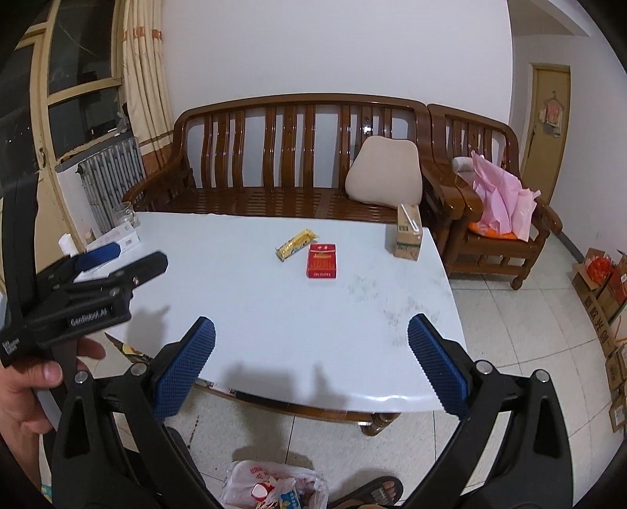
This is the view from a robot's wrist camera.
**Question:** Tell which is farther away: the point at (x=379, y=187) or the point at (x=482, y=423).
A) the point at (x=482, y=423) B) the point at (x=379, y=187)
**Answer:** B) the point at (x=379, y=187)

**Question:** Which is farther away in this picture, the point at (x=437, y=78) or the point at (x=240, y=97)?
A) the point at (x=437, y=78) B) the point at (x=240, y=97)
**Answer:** B) the point at (x=240, y=97)

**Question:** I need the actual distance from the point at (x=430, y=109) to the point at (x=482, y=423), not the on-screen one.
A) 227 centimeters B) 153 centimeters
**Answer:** B) 153 centimeters

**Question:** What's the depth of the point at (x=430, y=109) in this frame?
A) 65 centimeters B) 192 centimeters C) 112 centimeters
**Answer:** C) 112 centimeters

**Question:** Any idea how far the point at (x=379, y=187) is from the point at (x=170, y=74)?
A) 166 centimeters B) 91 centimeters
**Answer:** A) 166 centimeters

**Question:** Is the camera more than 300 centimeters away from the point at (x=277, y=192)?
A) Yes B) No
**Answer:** B) No

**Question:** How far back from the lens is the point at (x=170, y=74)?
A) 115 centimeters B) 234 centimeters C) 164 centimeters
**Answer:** A) 115 centimeters

